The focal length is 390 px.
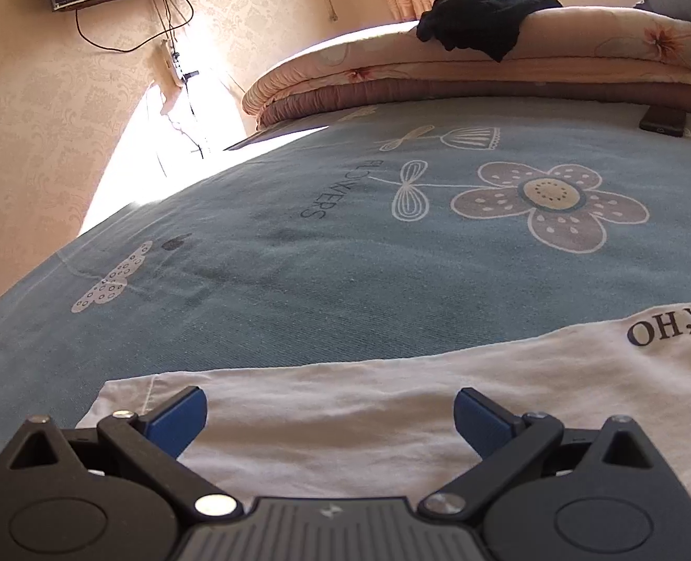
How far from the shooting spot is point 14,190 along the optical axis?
33.86 inches

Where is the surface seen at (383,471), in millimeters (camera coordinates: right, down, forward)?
(16, 79, 148)

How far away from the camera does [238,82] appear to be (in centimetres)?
152.0

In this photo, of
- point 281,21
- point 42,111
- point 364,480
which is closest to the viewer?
point 364,480

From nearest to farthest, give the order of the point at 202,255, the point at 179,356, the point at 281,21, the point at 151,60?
the point at 179,356
the point at 202,255
the point at 151,60
the point at 281,21

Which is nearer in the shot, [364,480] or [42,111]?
[364,480]

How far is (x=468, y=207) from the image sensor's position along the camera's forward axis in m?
0.320

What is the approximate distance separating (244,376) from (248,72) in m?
1.717

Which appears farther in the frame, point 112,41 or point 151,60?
point 151,60

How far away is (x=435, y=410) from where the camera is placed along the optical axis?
16.5 cm

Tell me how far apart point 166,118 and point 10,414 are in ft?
4.354

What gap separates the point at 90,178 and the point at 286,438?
1295 mm

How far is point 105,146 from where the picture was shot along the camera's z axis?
1103 mm

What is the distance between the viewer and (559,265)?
0.229 m

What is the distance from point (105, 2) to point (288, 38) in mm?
981

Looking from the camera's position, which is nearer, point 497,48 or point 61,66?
point 497,48

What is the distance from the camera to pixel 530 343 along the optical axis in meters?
0.181

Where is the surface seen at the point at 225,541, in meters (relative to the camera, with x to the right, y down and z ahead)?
(-0.019, 0.041, 0.049)

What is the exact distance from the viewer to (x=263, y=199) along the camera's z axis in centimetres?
44.9

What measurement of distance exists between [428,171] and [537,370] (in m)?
0.282

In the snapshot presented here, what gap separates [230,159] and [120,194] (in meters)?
0.722

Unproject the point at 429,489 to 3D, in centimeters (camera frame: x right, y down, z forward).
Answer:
(3.4, 8.1, 13.5)

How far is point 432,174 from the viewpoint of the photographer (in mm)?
391
